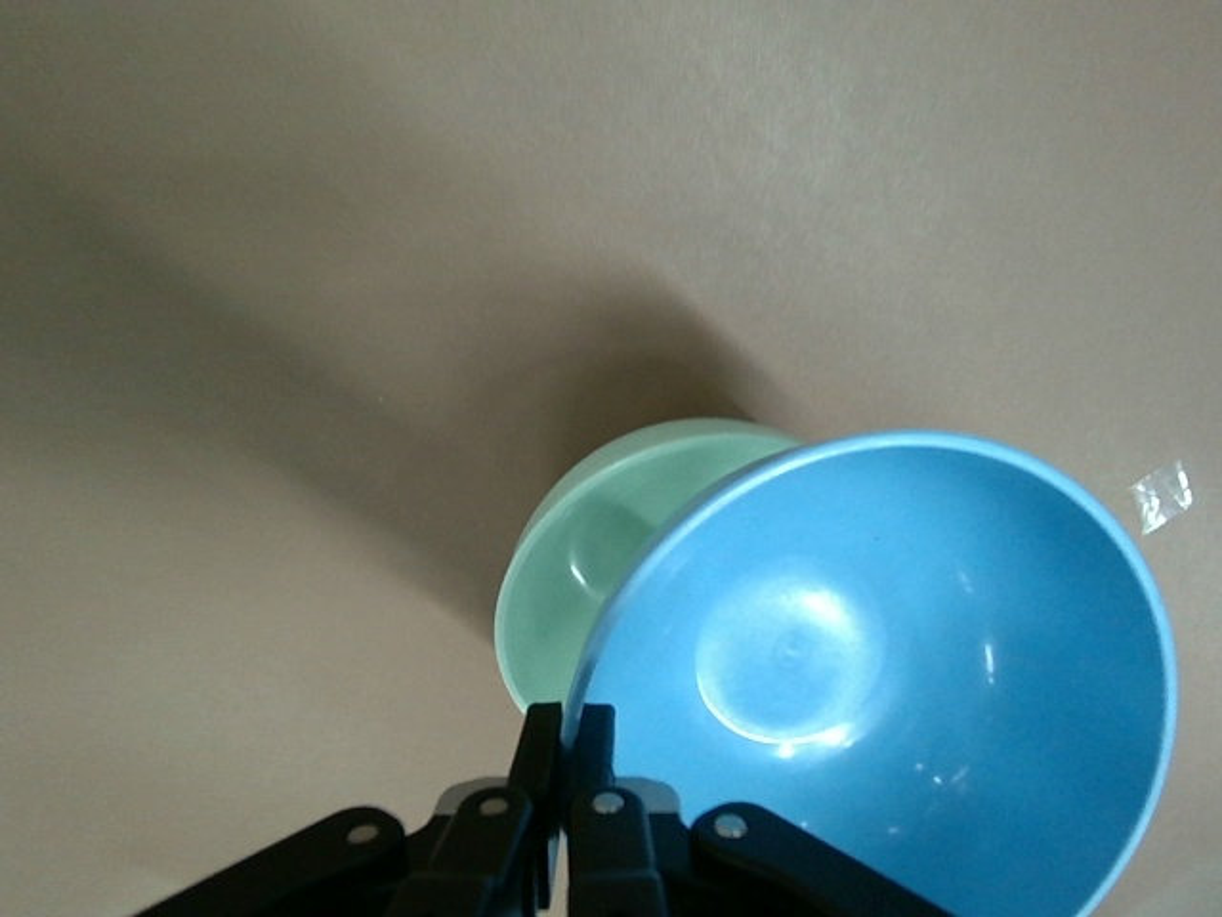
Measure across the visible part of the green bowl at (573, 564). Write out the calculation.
Physical size ~ 10.1 cm
Edges: (498, 663), (715, 419)
Size in the image = sqrt((715 - 498)**2 + (663 - 419)**2) = 327 px
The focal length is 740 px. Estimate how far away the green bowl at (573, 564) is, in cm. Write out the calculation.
Depth = focal length * physical size / size in the image = 740 * 10.1 / 327 = 22.9 cm
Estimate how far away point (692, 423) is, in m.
0.241
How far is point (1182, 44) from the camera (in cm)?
23.0
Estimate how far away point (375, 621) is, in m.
0.280
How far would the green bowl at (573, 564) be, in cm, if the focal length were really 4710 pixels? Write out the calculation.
Depth = focal length * physical size / size in the image = 4710 * 10.1 / 327 = 145.5 cm
